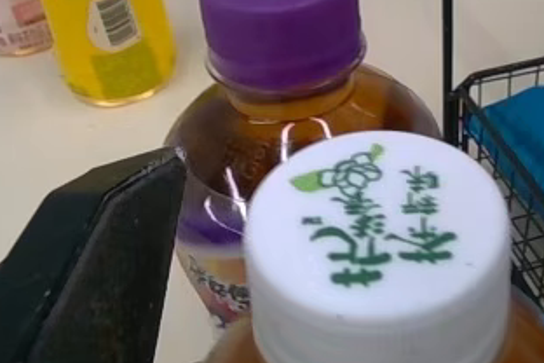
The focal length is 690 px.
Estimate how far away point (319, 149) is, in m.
0.08
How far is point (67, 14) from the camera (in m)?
0.32
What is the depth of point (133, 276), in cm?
7.8
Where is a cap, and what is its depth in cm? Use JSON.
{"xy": [377, 246], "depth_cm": 6.7}
